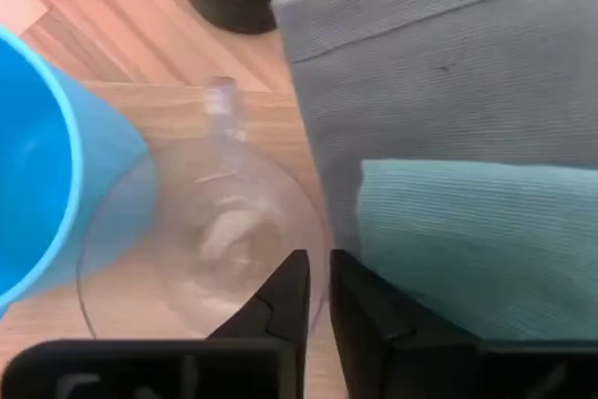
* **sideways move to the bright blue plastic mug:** 13.5 cm left
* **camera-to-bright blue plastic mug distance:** 17.8 cm
